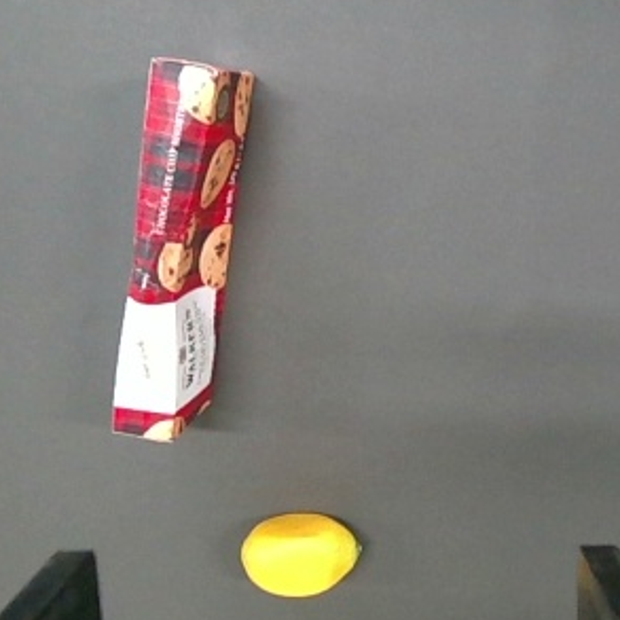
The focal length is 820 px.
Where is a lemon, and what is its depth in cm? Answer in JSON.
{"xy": [295, 553], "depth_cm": 56.3}
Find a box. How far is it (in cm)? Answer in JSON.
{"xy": [197, 113], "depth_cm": 46.5}
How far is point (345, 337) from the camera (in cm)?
57.7
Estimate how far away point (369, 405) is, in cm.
58.6
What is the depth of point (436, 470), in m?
0.596
